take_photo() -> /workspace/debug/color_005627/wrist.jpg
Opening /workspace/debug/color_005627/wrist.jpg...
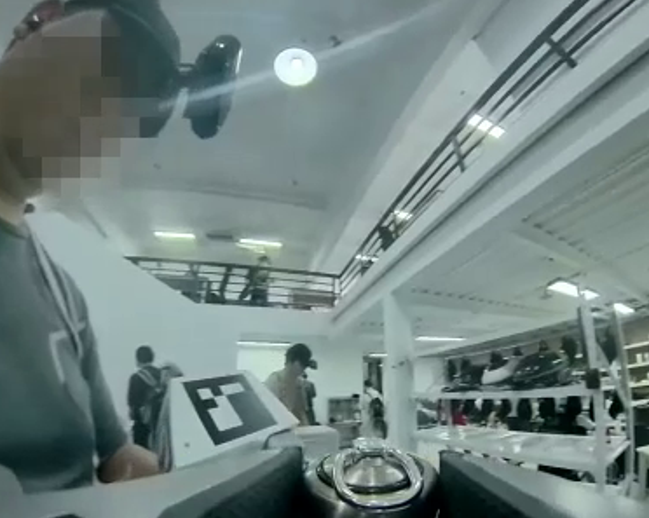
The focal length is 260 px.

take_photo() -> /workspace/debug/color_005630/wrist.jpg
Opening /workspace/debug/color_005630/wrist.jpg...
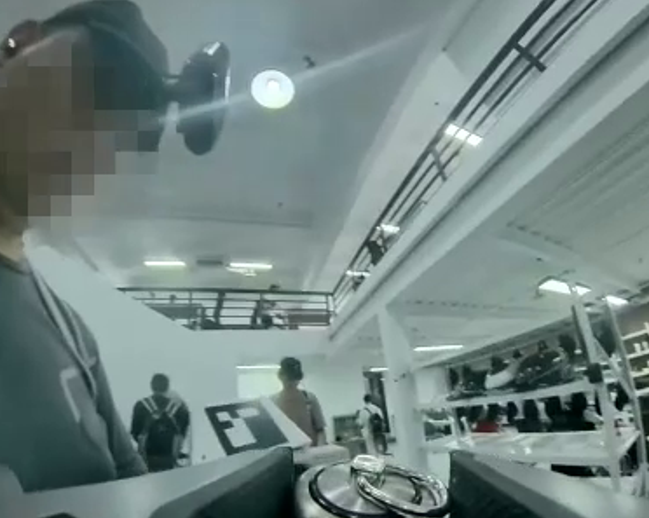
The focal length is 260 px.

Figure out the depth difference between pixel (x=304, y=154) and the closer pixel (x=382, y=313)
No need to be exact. 1.4 meters.
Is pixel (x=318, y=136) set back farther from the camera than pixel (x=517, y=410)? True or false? True.
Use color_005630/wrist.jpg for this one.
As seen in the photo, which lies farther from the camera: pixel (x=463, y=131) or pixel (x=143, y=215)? Pixel (x=143, y=215).
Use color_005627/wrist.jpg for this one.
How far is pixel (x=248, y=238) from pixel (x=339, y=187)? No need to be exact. 3.1 meters.
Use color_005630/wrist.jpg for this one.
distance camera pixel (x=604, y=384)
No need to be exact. 0.8 meters.
